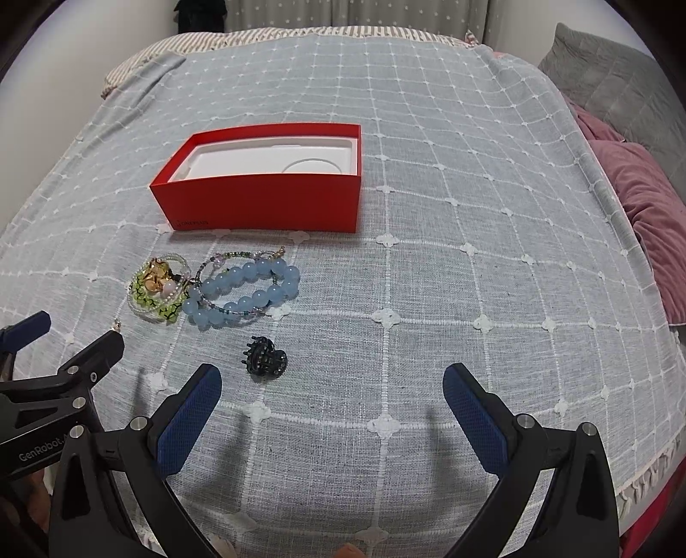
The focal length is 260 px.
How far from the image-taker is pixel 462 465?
125mm

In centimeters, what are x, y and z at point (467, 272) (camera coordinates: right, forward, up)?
(11.5, 21.0, 1.5)

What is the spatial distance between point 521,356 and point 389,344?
112 millimetres

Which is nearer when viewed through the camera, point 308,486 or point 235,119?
point 308,486

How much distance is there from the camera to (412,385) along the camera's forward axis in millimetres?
158

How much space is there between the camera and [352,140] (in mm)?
238

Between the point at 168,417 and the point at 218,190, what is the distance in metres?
0.19

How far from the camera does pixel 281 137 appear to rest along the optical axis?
0.24 m

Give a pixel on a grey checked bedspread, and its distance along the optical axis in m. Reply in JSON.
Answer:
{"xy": [428, 214], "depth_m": 0.250}

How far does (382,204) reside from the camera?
10.02 inches

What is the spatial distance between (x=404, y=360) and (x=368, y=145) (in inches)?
11.48

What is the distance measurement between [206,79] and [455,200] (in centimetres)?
85.5

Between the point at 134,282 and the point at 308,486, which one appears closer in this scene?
the point at 308,486

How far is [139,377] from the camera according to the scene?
15.1 cm

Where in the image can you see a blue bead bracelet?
(244, 294)

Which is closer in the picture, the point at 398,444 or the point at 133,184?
the point at 398,444

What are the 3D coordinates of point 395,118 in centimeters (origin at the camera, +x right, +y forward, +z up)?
(10.9, 39.4, 30.9)

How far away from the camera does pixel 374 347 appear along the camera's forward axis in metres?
0.17

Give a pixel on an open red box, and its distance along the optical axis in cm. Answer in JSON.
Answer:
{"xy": [261, 201], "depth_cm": 20.7}

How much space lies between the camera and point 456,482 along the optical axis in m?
0.12

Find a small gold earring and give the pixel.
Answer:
(115, 327)
